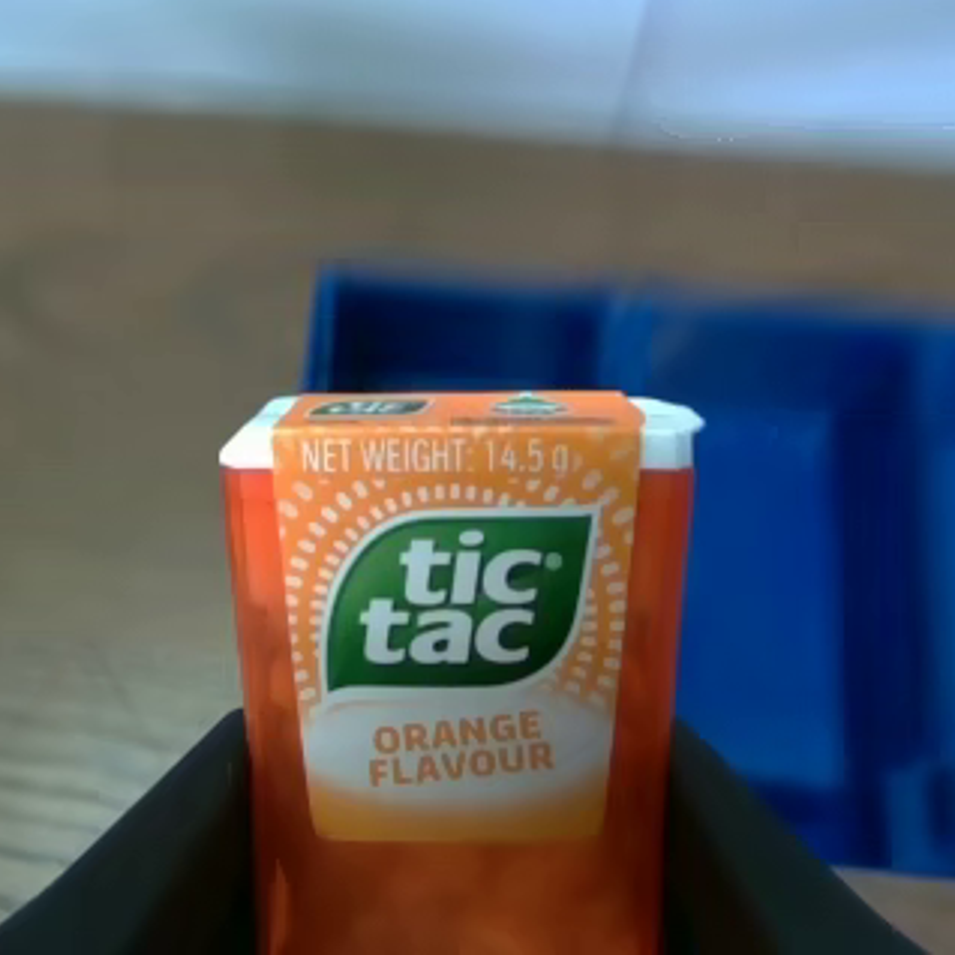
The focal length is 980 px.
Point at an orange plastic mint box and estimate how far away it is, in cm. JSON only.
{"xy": [454, 521], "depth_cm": 7.4}
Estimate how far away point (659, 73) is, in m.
0.363
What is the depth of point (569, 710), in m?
0.077
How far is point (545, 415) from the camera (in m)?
0.074
